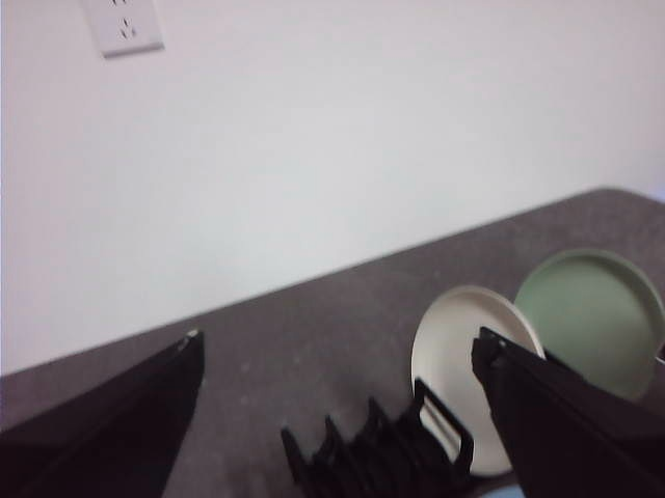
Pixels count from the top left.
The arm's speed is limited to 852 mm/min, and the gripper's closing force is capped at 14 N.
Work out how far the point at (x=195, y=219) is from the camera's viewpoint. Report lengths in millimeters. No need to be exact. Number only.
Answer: 813
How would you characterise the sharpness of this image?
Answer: Soft and slightly blurred.
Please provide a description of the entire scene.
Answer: A dark grey surface meets a plain, pale wall that has a white electrical outlet near the top left. On the right are a cream round dish and a green one, with a black rack with upright prongs near the bottom centre. Dark gripper fingers extend into view from the lower left and lower right.
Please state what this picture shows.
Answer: The picture shows a tilted view of a dark surface against a pale wall, with round plate-like items, a black slotted rack and dark gripper fingers in the foreground.
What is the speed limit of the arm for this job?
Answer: The arm's speed is limited to 852 mm/min.
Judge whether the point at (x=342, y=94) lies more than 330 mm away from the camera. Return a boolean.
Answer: true
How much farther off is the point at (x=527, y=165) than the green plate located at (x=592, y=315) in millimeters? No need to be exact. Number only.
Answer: 449
